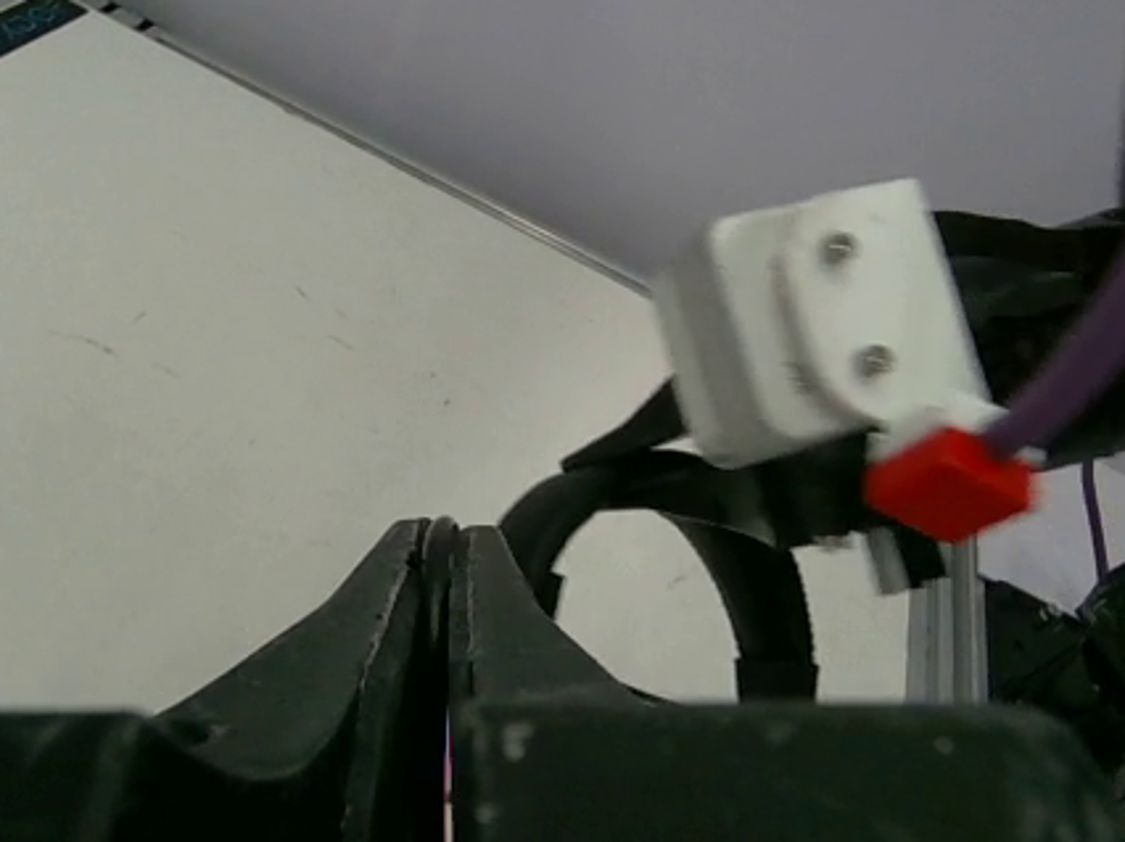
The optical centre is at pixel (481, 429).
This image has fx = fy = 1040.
From the gripper camera's point of view, where exactly is the red clip? Please answer with x, y, z in millimeters using the axes x right, y down, z forward.
(71, 9, 156)
What is the 3D position of the headband relative to the camera, given as x, y, z in millimeters with axes x right, y down, z forward?
(91, 46, 316)
